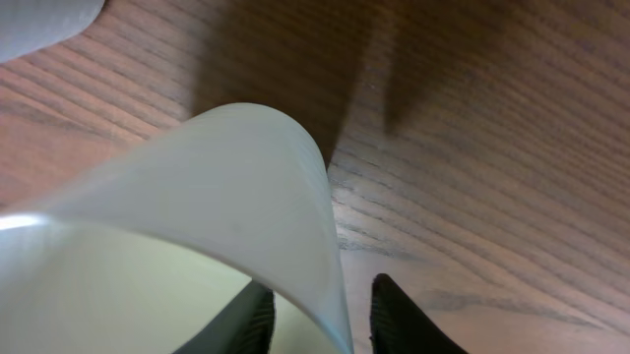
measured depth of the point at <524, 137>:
116 mm.
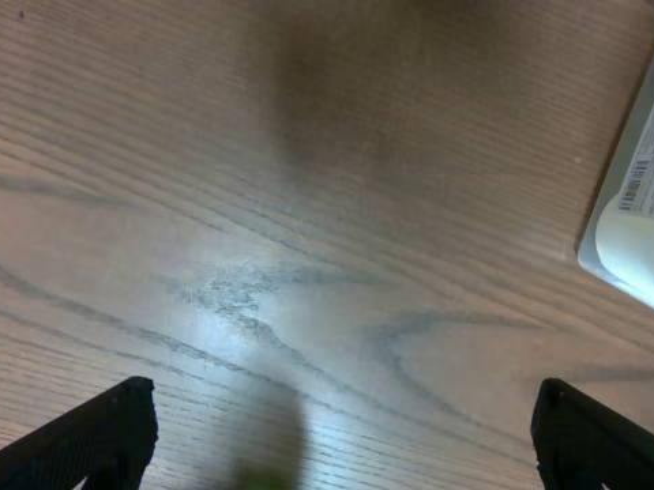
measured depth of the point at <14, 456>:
62 mm.
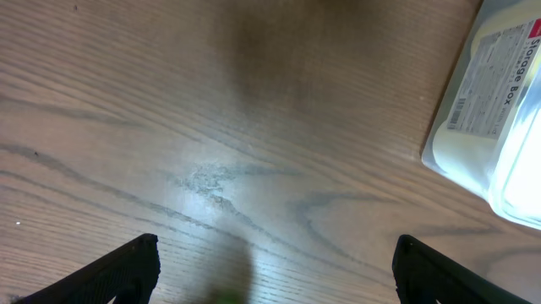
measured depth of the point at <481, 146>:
183 mm.
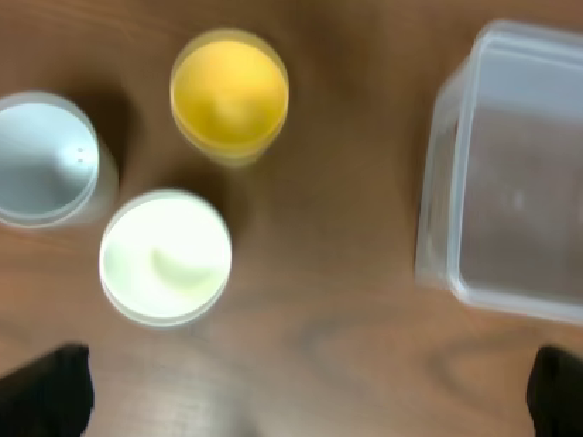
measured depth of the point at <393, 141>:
382 mm.
